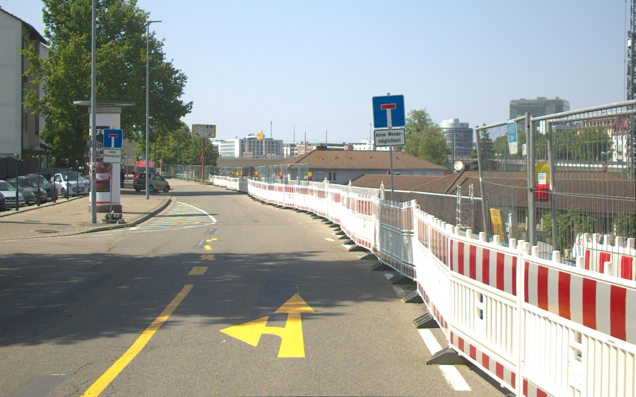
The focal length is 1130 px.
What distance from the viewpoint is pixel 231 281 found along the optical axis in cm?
1640

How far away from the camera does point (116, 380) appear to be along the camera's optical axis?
8799 mm

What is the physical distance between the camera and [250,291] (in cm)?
1503

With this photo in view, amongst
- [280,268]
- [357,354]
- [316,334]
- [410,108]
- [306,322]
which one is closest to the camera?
[357,354]

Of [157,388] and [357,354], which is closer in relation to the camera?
[157,388]

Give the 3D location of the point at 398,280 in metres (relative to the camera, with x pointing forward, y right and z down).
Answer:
(16.21, 1.18, 1.22)

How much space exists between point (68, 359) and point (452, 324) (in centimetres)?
337

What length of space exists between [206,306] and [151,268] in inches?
224

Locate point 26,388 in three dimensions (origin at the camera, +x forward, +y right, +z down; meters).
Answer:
(8.57, -2.18, 1.46)

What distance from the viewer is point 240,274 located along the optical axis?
17.6 metres

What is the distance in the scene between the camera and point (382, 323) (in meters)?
11.9

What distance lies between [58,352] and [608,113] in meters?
5.42

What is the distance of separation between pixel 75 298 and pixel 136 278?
8.28 ft

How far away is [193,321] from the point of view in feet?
40.1

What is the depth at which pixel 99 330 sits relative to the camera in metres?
11.7

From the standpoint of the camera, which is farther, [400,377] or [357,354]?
[357,354]

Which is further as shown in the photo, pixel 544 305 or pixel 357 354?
pixel 357 354

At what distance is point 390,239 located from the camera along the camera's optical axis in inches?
703

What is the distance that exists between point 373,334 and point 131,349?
235 centimetres

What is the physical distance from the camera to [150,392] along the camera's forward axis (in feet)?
27.3

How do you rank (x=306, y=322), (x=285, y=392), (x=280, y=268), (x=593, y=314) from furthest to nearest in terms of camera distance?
(x=280, y=268)
(x=306, y=322)
(x=285, y=392)
(x=593, y=314)

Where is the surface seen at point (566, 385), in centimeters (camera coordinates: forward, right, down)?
(639, 141, 107)

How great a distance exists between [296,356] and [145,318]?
10.3 ft
